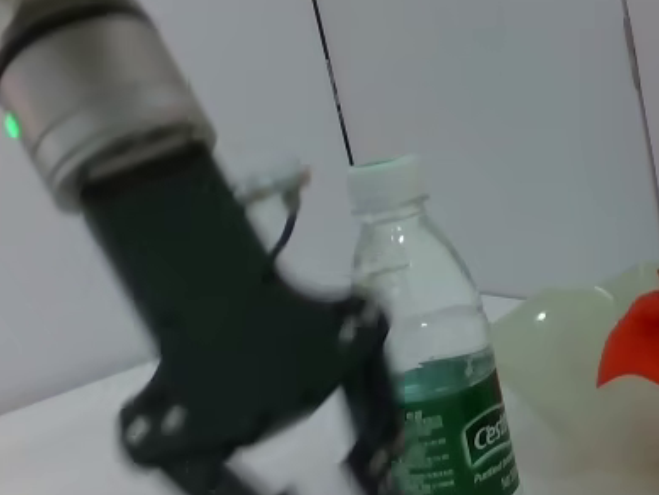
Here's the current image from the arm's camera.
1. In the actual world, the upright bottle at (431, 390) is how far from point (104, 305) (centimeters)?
Somewhere around 55.4 cm.
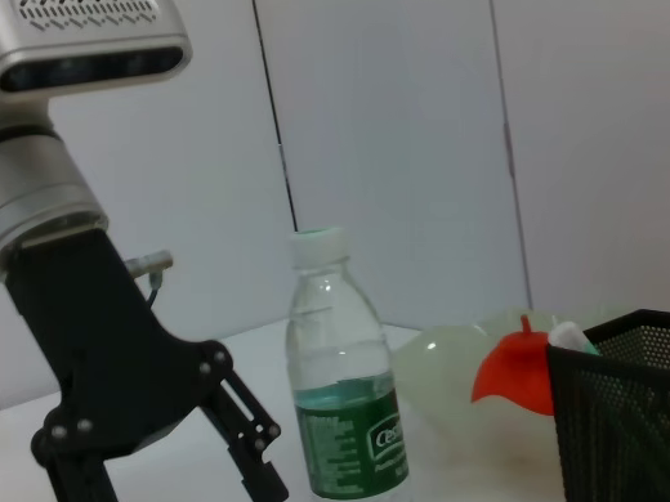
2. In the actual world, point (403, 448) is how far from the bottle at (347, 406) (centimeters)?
Somewhere around 5.1 cm.
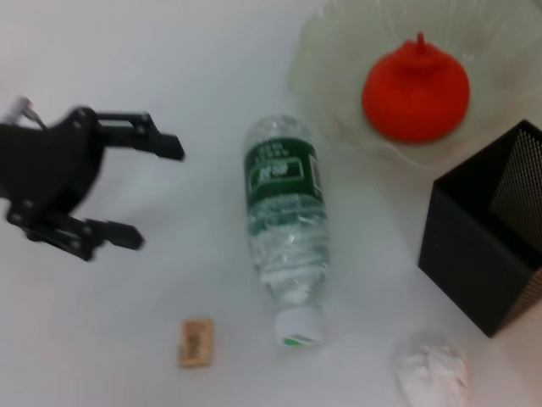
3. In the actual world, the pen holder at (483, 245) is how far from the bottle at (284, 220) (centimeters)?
Somewhere around 13.0 cm.
